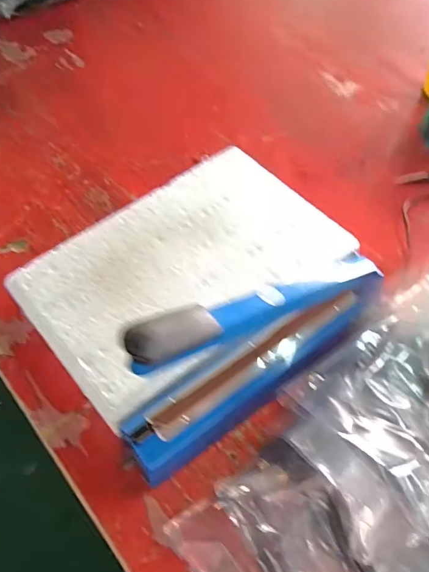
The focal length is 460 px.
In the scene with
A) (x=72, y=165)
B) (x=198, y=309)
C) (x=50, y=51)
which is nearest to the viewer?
(x=198, y=309)

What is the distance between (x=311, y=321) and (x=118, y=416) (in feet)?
0.865

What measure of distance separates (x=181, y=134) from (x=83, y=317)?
437 millimetres

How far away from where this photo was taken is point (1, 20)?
107.1cm

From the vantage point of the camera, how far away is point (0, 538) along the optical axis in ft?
3.777

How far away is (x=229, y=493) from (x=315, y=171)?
580 mm

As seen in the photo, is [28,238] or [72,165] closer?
[28,238]

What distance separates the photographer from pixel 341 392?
0.516m

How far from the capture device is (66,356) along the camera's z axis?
0.574 metres

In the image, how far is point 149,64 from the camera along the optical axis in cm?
101.0

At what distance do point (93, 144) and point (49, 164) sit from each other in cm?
8.5

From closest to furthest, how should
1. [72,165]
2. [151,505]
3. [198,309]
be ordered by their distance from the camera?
1. [198,309]
2. [151,505]
3. [72,165]

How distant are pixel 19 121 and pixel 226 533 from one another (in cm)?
81.1

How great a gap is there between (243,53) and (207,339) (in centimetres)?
80.7

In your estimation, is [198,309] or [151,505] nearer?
[198,309]

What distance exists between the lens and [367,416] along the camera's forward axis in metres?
0.493

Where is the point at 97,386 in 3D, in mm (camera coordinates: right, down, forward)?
(-142, 126, 548)

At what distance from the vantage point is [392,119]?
0.904 meters

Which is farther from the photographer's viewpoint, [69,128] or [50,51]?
[50,51]

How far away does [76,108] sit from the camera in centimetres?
92.7

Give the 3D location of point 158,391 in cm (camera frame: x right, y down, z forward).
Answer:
(-6.7, 13.0, 53.7)

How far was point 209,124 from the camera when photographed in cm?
89.9

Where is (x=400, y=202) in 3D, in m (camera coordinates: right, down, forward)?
(0.305, -0.129, 0.772)
